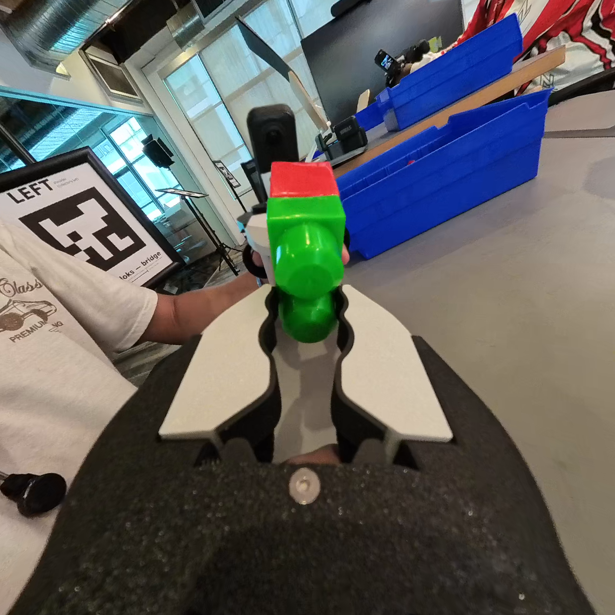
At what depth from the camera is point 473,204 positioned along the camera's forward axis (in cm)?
38.0

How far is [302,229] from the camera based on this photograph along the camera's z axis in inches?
3.98

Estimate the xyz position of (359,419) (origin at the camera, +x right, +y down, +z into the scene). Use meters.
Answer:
(0.014, 0.029, 0.068)

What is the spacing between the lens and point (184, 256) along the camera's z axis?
4.465 meters

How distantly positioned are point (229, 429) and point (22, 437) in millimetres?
325

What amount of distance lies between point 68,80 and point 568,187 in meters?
4.322

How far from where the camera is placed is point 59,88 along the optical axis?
2594mm

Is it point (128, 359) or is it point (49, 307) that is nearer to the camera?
point (49, 307)

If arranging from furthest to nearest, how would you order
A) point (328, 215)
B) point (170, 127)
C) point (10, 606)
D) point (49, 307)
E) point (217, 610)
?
point (170, 127)
point (49, 307)
point (10, 606)
point (328, 215)
point (217, 610)

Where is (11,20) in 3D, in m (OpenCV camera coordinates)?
(-2.546, -2.467, 2.216)

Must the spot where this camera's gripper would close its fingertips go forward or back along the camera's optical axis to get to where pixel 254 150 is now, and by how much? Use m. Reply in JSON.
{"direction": "forward", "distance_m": 0.106}

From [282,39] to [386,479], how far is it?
5.270m

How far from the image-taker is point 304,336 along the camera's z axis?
0.123 m

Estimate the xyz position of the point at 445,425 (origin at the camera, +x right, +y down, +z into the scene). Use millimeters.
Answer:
(34, 29, 64)

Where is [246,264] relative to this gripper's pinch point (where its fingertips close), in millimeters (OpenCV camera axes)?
(-65, -37, 136)

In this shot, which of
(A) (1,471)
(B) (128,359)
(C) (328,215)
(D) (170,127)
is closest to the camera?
(C) (328,215)

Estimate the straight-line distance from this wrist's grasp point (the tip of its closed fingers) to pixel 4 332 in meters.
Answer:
0.330

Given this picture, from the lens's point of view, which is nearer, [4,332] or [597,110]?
[4,332]

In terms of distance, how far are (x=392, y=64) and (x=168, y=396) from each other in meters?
1.106

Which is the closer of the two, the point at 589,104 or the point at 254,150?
the point at 254,150

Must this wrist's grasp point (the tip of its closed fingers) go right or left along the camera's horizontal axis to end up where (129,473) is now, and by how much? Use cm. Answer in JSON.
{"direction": "left", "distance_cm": 3.7}

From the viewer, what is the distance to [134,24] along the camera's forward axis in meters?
3.178

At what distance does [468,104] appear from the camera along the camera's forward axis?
613mm

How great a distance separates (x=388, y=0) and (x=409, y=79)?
3.538m

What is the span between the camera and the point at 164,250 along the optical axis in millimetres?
668

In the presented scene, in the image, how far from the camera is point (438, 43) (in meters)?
2.629

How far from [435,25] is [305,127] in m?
2.011
